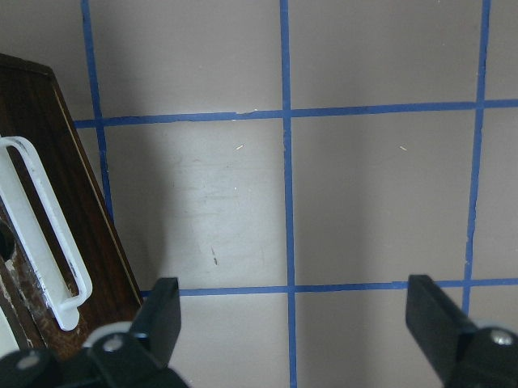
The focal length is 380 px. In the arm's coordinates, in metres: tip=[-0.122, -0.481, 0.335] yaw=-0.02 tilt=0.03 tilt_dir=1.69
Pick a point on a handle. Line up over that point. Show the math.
Handle: at (60, 299)
Going straight down, the gripper lands at: (281, 178)
Offset right in the picture ≈ -0.203 m
Offset up in the picture ≈ -0.086 m
Picture right, in the arm's axes = (cos(yaw), sin(yaw)) = (cos(-0.02), sin(-0.02)) = (1.000, -0.020)
Picture up, in the arm's axes = (-sin(yaw), cos(yaw)) = (0.020, 1.000)
Move = offset right * picture right + offset up * picture up = -0.203 * (1.000, -0.020) + (-0.086) * (0.020, 1.000) = (-0.205, -0.082) m
Goal = tip + move = (-0.122, -0.481) + (-0.205, -0.082) = (-0.327, -0.563) m
Distance to move = sqrt((-0.205)^2 + (-0.082)^2) = 0.221 m
Already lined up (within 0.02 m)? 0.221 >= 0.02, so no
